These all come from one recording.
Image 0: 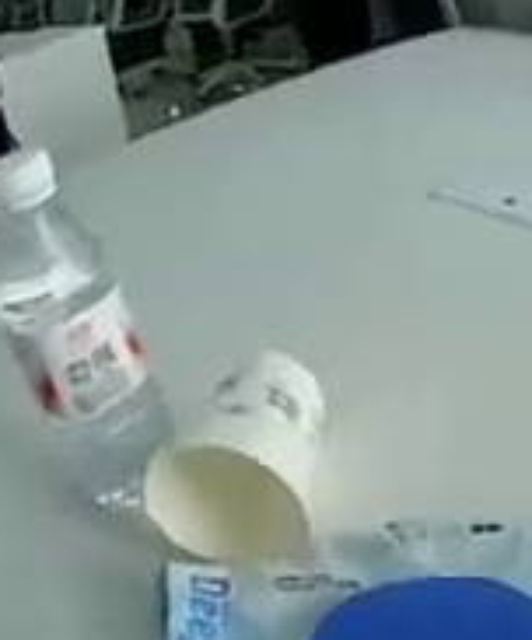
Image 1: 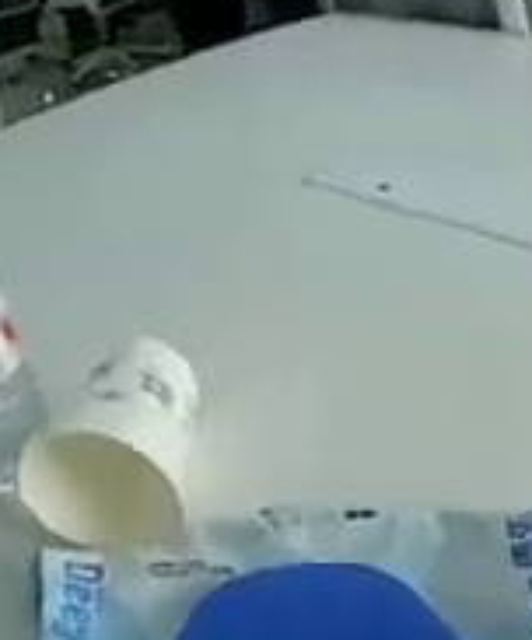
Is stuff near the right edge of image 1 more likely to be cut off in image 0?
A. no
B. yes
B. yes
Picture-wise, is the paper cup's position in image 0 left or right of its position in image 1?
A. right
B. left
A. right
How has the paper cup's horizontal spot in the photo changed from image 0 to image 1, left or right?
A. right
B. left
B. left
